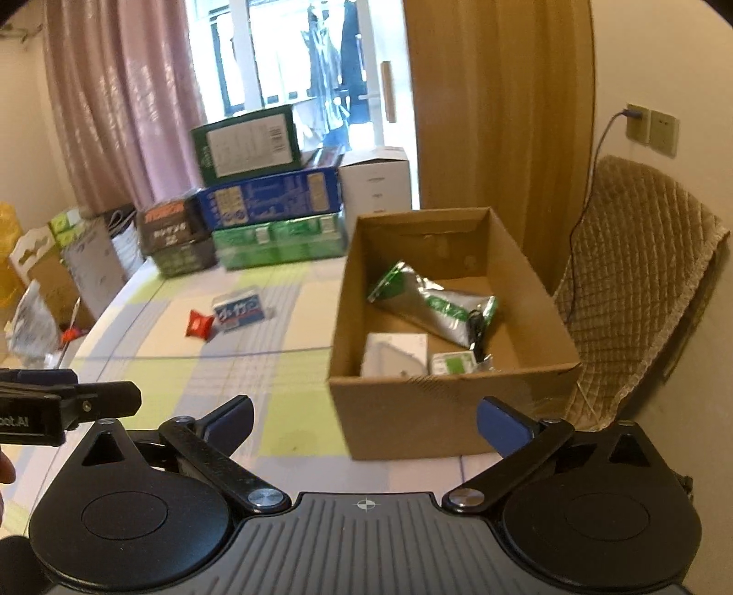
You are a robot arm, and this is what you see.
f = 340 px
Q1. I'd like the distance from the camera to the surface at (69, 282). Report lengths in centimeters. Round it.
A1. 92 cm

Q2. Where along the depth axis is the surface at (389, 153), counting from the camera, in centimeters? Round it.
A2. 58 cm

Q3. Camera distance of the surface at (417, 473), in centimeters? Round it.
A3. 31 cm

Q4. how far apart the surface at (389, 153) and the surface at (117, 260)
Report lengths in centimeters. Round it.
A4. 132 cm

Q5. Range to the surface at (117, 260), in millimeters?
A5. 1238 mm

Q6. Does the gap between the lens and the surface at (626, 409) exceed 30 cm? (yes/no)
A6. Yes

